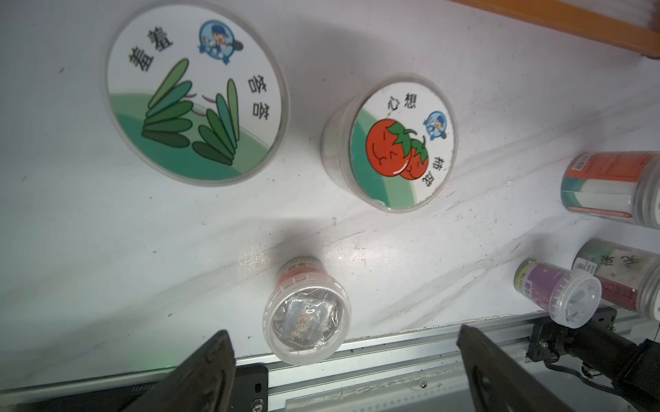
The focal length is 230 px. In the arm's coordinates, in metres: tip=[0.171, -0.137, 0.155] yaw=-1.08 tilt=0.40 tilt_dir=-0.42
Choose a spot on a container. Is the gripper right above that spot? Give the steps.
Container: pixel (390, 135)
Spot straight below the gripper: (294, 229)
Gap right in the picture ≈ 0.051 m
Gap up in the picture ≈ 0.079 m
Picture right, in the arm's axes = (cos(yaw), sin(yaw)) = (cos(-1.08), sin(-1.08)) = (0.471, -0.882)
Picture up, in the arm's axes = (-sin(yaw), cos(yaw)) = (0.882, 0.471)
Move = gap right * picture right + gap up * picture up = 0.051 * (0.471, -0.882) + 0.079 * (0.882, 0.471) = (0.094, -0.008) m
Target = tip + move = (0.171, -0.137) + (0.094, -0.008) = (0.265, -0.145) m
Distance to move = sqrt(0.094^2 + (-0.008)^2) = 0.094 m
Lined up (within 0.02 m)? 0.094 >= 0.02, so no
